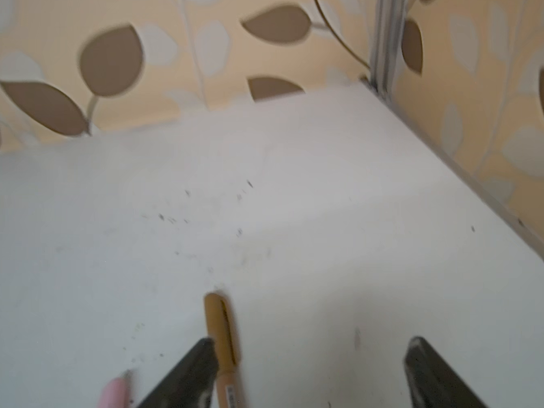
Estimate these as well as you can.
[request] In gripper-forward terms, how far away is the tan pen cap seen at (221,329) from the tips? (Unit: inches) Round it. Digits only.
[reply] 3
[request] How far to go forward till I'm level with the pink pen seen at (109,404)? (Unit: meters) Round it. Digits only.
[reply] 0.04
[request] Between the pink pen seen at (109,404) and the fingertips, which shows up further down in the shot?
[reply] the pink pen seen at (109,404)
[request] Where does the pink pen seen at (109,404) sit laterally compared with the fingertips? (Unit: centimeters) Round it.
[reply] left: 13
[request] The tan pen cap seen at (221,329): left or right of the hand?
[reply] left
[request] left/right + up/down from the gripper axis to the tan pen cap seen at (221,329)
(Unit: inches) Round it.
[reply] left: 2 and down: 3
